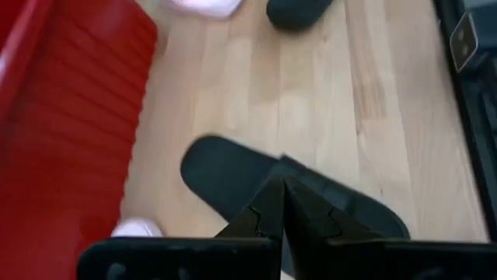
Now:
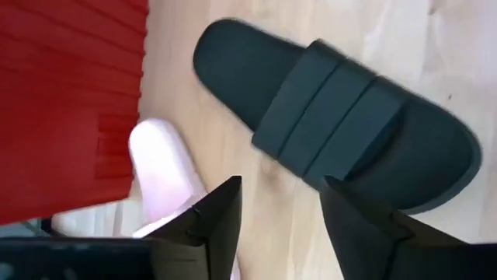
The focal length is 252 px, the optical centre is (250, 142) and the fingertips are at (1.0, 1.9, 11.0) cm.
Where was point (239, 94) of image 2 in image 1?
[222, 195]
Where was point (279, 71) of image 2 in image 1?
[255, 175]
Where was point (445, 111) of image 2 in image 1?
[379, 203]
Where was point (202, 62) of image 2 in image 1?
[189, 169]
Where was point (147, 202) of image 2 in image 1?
out of view
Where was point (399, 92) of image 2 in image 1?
[346, 191]
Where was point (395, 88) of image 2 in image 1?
[342, 188]
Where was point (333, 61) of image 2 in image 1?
[297, 170]
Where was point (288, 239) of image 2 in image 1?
out of view
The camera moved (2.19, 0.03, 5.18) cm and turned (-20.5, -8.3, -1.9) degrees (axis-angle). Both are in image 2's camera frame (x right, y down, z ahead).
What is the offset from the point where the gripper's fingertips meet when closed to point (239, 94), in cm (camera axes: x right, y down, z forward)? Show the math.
In image 1: (222, 195)
Lens distortion: small
With the camera's turn undone = (222, 195) rotated by (20.5, 8.3, 1.9) degrees = (259, 103)
Disparity in x = 259 - 239 = 20 px
Pixels from centre = 259 - 250 = 9 px
Depth = (focal length * move right - pixels from centre * move ahead) / disparity = (252 * 2.19 - 9 * 5.18) / 20 = (551.88 - 46.62) / 20 = 505.26 / 20 = 25.3 cm
Right of the camera = (x - centre x) * depth / focal length = (239 - 250) * 25.3 / 252 = -1.1 cm
Down from the camera = (y - centre y) * depth / focal length = (94 - 142) * 25.3 / 252 = -4.8 cm
Offset = (right, down, depth) - fingertips = (-1.1, -4.8, 25.3) - (1.0, 1.9, 11.0) = (-2.1, -6.7, 14.3) cm
Would the fingertips close on that exact spot? no
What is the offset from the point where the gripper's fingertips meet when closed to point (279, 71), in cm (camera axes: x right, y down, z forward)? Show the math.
In image 1: (255, 175)
Lens distortion: small
With the camera's turn undone = (255, 175) rotated by (20.5, 8.3, 1.9) degrees = (293, 84)
Disparity in x = 293 - 279 = 14 px
Pixels from centre = 293 - 250 = 43 px
Depth = (focal length * move right - pixels from centre * move ahead) / disparity = (252 * 2.19 - 43 * 5.18) / 14 = (551.88 - 222.74) / 14 = 329.14 / 14 = 23.5 cm
Right of the camera = (x - centre x) * depth / focal length = (279 - 250) * 23.5 / 252 = 2.7 cm
Down from the camera = (y - centre y) * depth / focal length = (71 - 142) * 23.5 / 252 = -6.6 cm
Offset = (right, down, depth) - fingertips = (2.7, -6.6, 23.5) - (1.0, 1.9, 11.0) = (1.7, -8.5, 12.5) cm
Would the fingertips close on that exact spot? no
